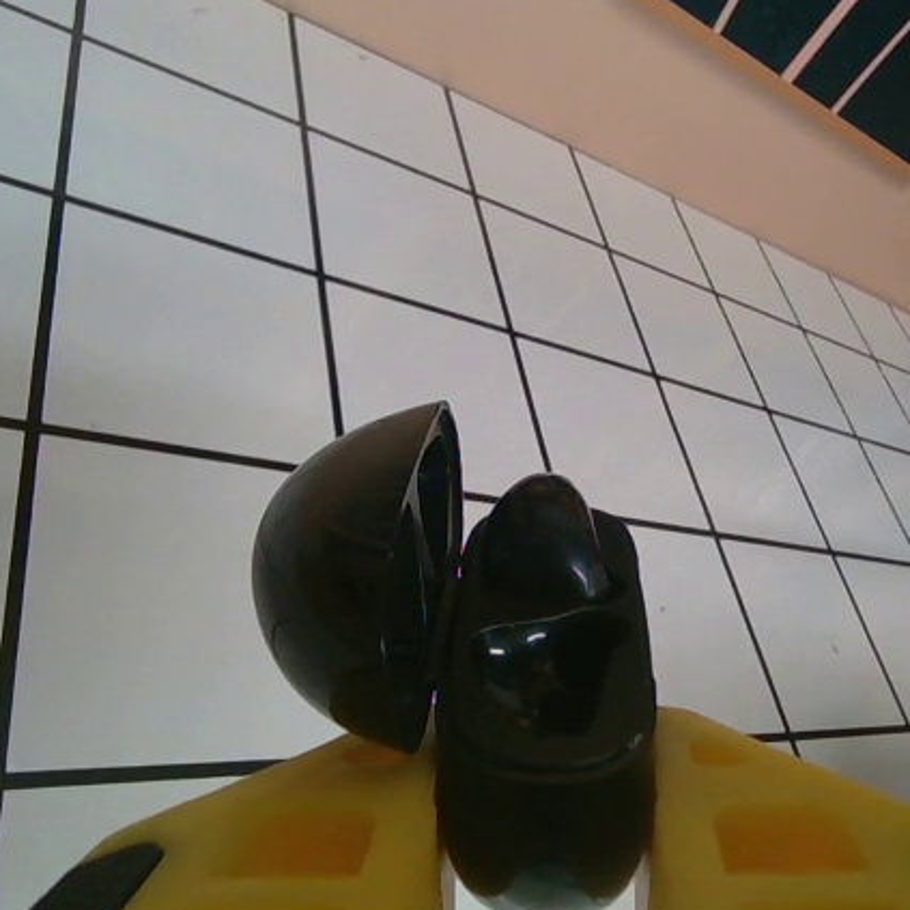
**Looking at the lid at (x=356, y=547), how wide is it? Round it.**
2 cm.

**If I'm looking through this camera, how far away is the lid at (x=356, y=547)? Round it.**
7 cm.

